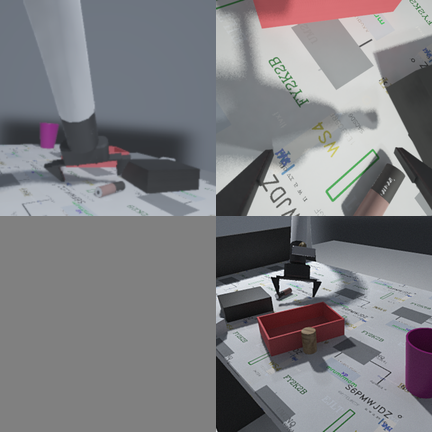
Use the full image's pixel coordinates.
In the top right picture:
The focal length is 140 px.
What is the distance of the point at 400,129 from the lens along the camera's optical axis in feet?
0.511

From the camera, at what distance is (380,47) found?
17.7cm

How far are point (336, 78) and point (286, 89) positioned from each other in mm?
56

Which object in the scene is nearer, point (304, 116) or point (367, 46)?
point (304, 116)

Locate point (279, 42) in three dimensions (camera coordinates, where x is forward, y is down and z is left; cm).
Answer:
(15.2, -7.2, 4.9)

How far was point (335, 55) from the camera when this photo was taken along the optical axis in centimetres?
16.2

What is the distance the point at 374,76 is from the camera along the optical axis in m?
0.165

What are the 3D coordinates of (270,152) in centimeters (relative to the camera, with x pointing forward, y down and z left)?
(11.6, 3.7, 4.5)

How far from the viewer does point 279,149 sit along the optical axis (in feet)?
0.417

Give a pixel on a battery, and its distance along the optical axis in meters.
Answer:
[381, 192], 0.120 meters

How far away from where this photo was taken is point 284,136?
13.1 cm

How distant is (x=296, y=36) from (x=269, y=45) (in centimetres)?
3.2

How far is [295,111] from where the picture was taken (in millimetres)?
138

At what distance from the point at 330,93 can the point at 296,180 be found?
3.56 inches

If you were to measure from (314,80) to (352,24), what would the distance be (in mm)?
93

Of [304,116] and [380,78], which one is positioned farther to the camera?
[380,78]

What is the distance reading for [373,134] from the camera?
0.487 ft
